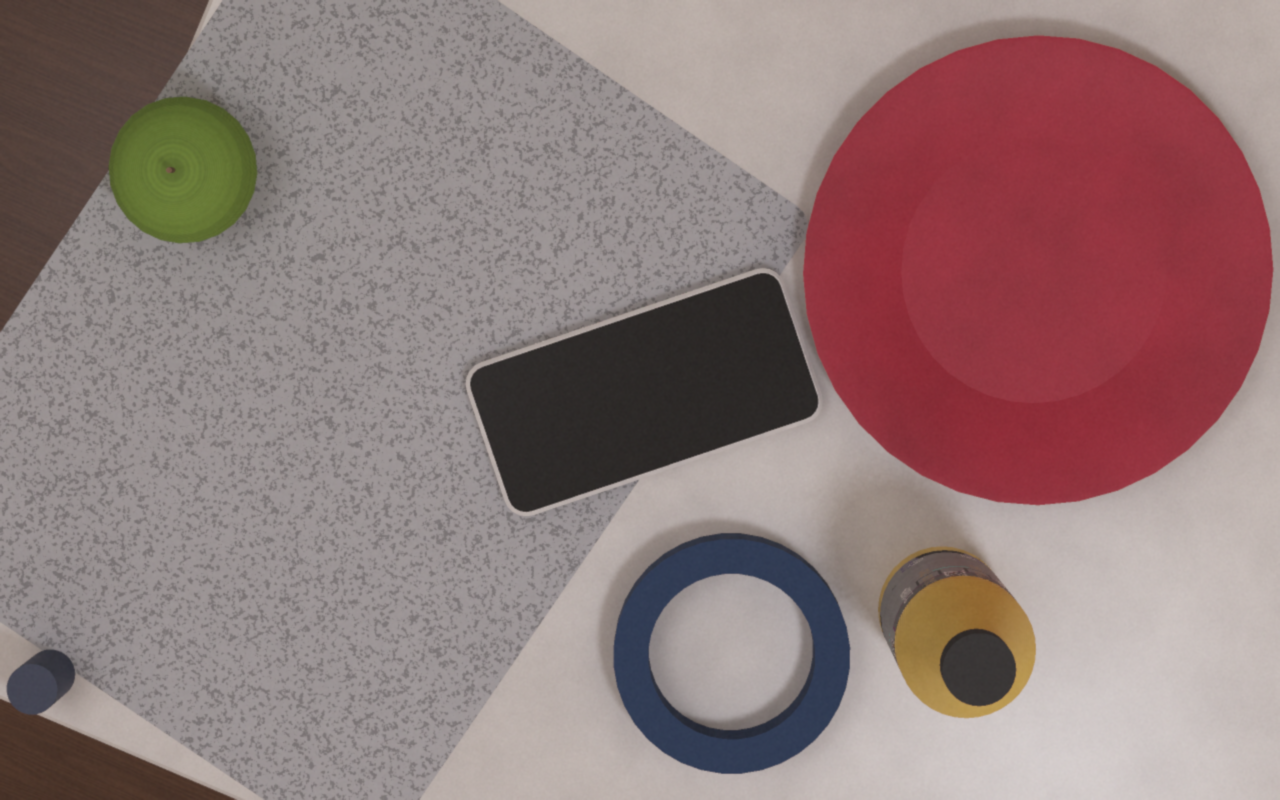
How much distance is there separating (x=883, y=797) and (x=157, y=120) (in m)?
0.454

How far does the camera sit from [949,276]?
1.432 m

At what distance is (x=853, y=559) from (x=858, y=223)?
15.6 cm

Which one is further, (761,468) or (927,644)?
(761,468)

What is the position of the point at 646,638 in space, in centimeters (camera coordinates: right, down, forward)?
(0.3, 10.8, 142.6)

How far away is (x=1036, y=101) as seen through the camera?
1420 millimetres

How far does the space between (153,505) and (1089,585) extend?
1.422 feet

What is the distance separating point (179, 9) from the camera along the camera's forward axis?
85.80 inches

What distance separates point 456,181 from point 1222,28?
0.356 meters

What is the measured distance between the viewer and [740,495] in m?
1.445

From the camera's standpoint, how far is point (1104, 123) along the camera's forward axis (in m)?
1.422

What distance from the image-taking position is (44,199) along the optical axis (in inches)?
86.21

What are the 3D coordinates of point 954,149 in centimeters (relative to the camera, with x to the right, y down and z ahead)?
(14.3, -11.4, 142.6)

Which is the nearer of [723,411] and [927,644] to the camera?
[927,644]

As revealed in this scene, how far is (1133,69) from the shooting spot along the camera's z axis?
1.411 metres

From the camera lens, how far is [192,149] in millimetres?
1376
